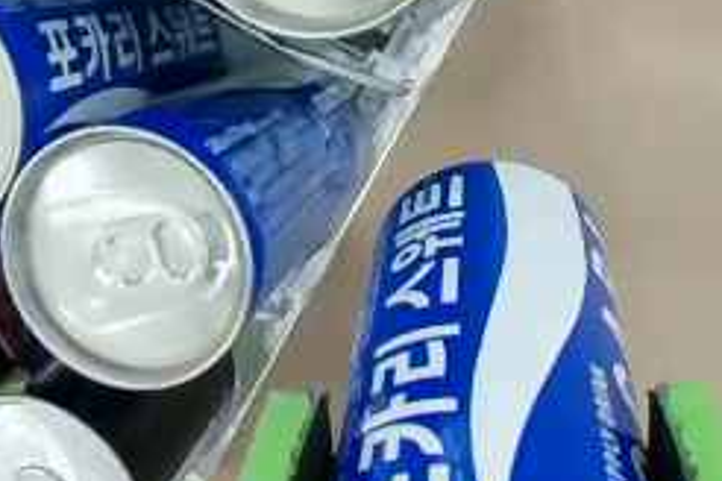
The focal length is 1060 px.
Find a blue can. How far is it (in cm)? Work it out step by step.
Location: (154, 224)
Opposite edges: (155, 107), (231, 341)
Apparent size = √((231 − 155)² + (341 − 107)²) = 246 px
Actual size ≈ 4.7 cm
Depth = focal length × actual size ÷ apparent size = 1060 × 4.7 ÷ 246 = 20.3 cm
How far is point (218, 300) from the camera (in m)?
0.193
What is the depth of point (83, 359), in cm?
19.4
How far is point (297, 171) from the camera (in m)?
0.234
